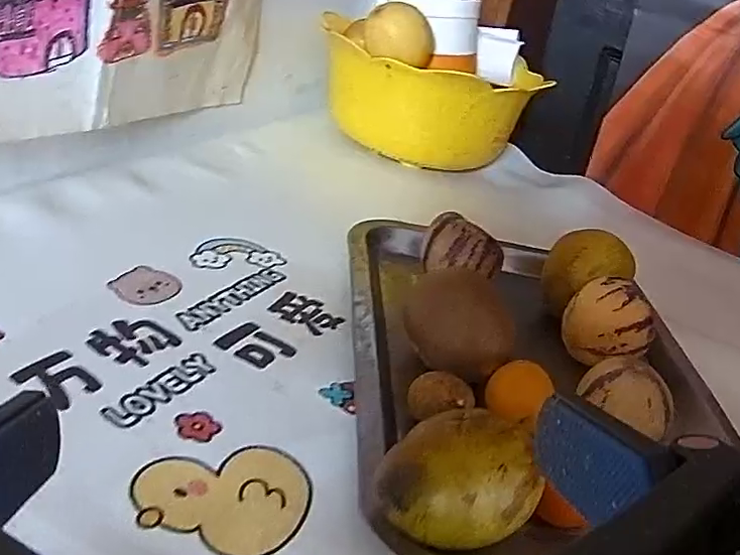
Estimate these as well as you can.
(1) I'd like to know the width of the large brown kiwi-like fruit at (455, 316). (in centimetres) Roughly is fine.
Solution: around 5 centimetres
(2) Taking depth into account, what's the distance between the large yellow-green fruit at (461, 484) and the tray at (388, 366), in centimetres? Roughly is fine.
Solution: around 13 centimetres
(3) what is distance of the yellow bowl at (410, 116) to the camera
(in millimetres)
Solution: around 602 millimetres
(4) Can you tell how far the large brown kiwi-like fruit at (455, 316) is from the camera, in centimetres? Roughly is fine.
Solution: around 34 centimetres
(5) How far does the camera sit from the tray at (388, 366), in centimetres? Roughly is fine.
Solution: around 35 centimetres
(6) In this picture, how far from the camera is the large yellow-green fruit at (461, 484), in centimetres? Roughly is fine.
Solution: around 22 centimetres
